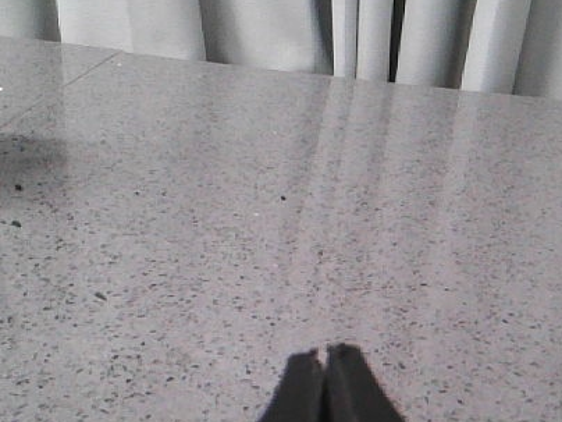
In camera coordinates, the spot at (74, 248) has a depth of 31 centimeters.
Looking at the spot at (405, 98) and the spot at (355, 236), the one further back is the spot at (405, 98).
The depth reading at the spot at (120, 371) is 24 centimeters.
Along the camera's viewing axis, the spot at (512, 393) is 24 centimeters out.
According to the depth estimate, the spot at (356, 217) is 35 centimeters from the camera.
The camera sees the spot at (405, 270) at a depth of 31 centimeters.
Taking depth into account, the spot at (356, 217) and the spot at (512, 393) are 14 centimeters apart.
